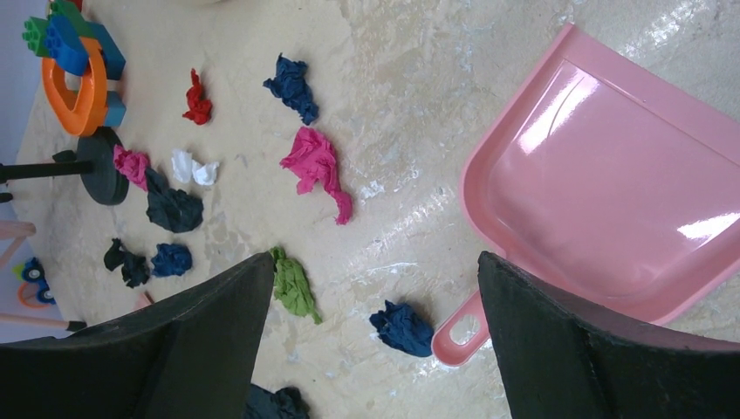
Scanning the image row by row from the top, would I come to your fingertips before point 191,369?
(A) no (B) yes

(B)

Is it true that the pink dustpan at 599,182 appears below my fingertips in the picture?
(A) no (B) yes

(A)

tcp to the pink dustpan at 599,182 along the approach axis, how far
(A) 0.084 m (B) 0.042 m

(A)

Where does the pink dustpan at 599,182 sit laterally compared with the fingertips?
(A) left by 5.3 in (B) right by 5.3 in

(B)

